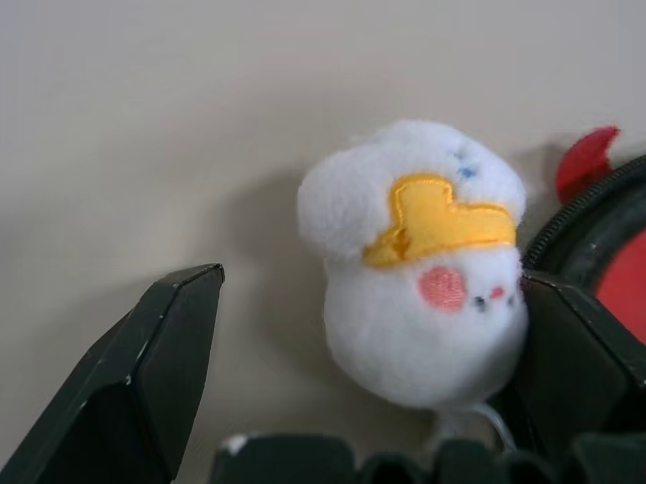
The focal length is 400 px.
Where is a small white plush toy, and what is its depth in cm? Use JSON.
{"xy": [424, 266], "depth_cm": 7.9}
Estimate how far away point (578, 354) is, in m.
0.068
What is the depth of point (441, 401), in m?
0.081
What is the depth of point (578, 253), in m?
0.105
